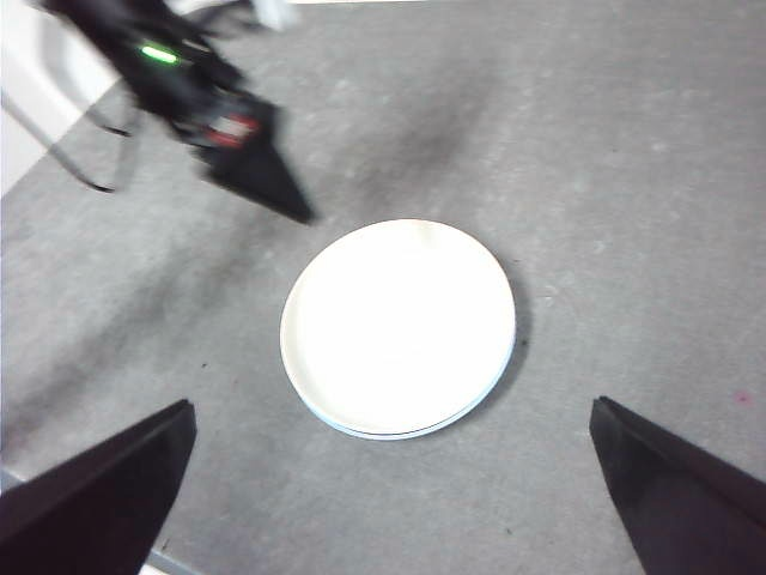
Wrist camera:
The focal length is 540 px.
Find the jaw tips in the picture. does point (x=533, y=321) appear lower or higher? higher
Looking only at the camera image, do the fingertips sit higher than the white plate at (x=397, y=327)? no
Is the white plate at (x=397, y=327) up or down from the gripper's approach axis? down
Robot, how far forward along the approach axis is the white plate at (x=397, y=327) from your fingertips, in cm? 33.3
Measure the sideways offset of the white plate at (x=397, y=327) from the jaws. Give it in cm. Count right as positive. +0.4
